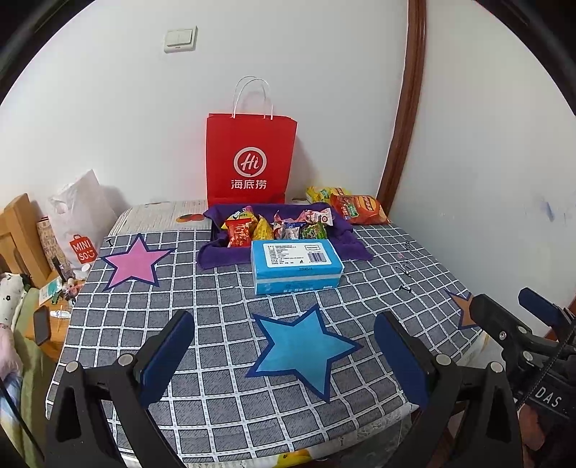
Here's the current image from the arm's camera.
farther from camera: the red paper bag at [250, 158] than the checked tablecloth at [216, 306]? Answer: Yep.
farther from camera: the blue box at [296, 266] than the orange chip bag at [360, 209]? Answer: Nope.
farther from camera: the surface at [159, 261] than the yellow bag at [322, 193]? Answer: Nope.
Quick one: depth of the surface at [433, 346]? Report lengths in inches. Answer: Around 11.9 inches.
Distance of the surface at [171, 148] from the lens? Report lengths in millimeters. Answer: Around 542 millimeters.
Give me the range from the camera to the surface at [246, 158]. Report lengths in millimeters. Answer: Around 525 millimeters.
